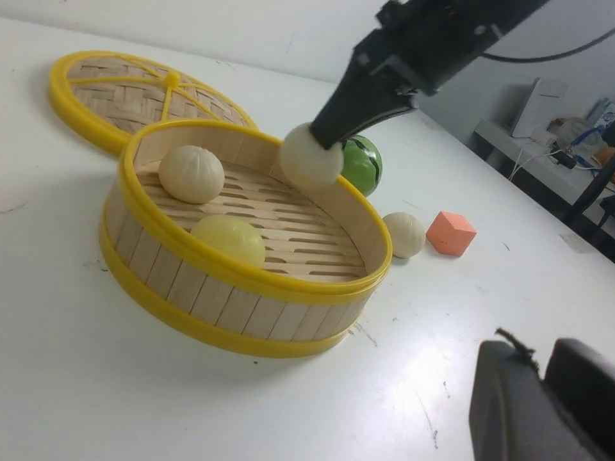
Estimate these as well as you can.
depth diff the spot at pixel <611, 276> - the spot at pixel <229, 114>	213 millimetres
camera range to the spot at pixel <95, 182>	477 millimetres
excess range of the spot at pixel <443, 273> relative to the spot at pixel <65, 113>	101 millimetres
the spot at pixel <575, 285> z distance from camera	764 millimetres
viewer distance to the spot at pixel <280, 247>	462 millimetres
real distance the spot at pixel <443, 273> to the spot at pixel <611, 276>	385 millimetres
